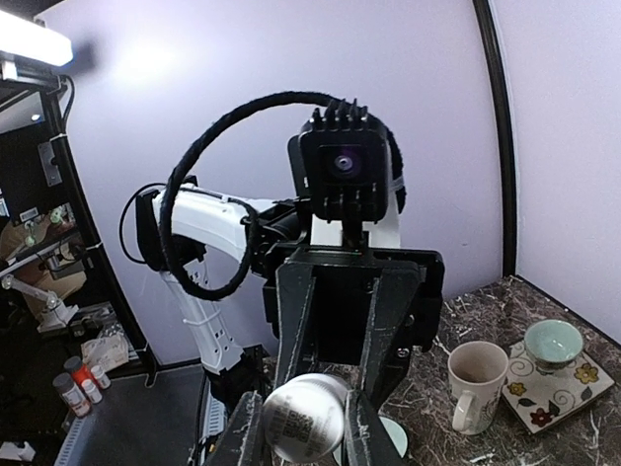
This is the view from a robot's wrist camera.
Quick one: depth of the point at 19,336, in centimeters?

Somewhere near 253.4 centimeters.

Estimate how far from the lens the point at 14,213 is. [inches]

23.7 inches, roughly.

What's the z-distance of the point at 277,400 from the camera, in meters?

I'd say 0.088 meters.

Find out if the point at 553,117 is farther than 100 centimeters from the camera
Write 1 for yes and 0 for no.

0

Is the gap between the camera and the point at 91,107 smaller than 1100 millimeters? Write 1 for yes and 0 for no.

1

